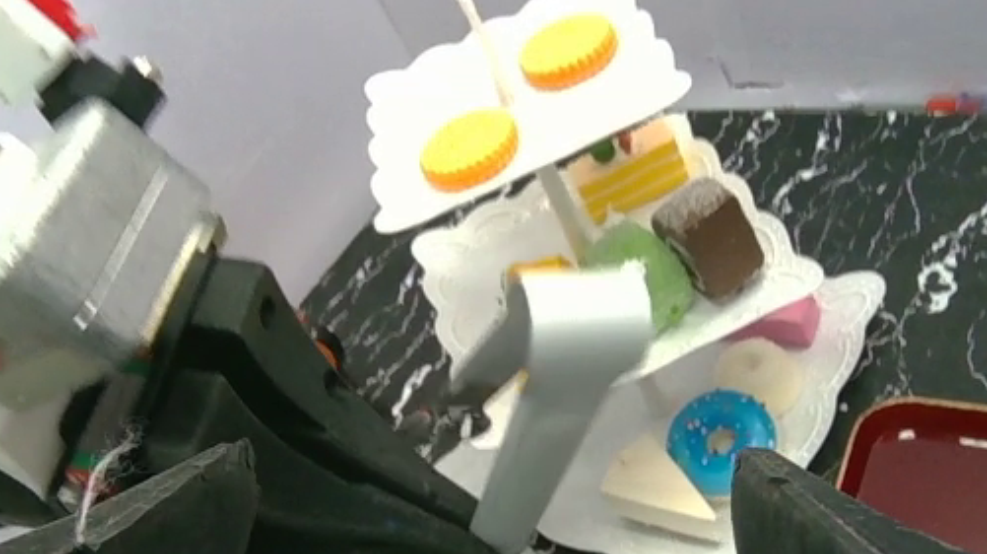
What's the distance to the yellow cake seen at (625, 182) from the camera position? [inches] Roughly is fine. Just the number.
20
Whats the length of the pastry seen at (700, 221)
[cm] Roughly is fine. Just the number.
6
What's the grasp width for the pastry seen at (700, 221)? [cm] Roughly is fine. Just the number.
4
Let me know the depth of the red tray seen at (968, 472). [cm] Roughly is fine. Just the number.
47
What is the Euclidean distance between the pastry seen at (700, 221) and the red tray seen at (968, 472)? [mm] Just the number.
214
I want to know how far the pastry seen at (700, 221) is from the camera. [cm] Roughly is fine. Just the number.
41
